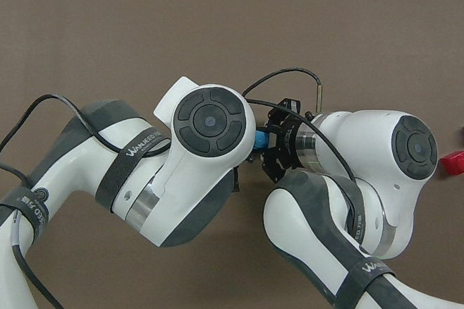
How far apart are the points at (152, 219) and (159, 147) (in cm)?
7.2
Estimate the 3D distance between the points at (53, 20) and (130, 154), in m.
0.500
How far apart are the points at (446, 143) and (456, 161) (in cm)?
5.2
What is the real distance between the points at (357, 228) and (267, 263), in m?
0.352
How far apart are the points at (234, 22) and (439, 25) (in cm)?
37.1
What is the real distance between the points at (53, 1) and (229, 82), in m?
0.354
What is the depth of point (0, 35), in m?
0.876
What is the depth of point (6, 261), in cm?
39.4
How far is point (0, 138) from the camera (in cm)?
84.3
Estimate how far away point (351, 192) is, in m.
0.528
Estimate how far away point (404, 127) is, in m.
0.522
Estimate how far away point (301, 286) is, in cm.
82.0
